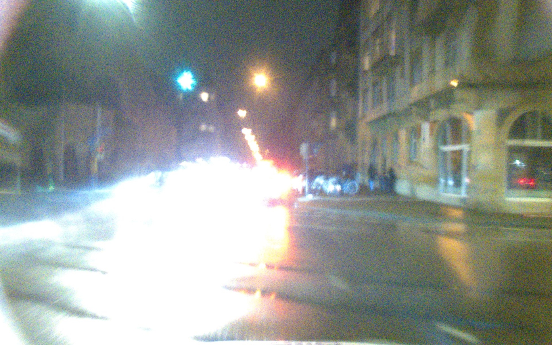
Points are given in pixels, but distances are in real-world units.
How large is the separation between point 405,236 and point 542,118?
991 centimetres

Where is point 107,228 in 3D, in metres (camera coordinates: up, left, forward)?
(-1.36, 4.13, 11.12)

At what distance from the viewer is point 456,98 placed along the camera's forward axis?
19909mm

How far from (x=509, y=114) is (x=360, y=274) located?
1350cm

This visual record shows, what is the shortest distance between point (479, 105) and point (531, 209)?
164 inches

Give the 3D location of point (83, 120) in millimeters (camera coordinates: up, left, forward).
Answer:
(4428, 18576, 43721)

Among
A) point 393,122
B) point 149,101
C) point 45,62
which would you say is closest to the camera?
point 393,122

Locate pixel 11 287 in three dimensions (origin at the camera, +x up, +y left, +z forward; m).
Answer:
(-1.40, 3.36, 5.79)

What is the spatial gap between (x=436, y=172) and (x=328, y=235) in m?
13.2

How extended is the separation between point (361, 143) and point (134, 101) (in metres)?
34.0

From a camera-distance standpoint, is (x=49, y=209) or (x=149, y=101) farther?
(x=149, y=101)

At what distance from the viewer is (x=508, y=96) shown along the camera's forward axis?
1749cm

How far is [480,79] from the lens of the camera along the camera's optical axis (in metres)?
17.5

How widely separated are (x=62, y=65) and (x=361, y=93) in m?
30.8

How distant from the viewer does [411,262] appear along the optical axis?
7737mm

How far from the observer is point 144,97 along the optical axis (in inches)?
2472

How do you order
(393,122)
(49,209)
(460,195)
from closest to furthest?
(49,209) → (460,195) → (393,122)

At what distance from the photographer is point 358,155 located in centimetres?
4088

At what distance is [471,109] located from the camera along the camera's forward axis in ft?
61.3

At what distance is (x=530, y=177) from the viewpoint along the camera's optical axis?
57.5 feet

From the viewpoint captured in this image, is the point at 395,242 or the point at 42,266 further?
the point at 395,242

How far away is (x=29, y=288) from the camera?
5.83m

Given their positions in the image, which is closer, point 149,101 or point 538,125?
point 538,125
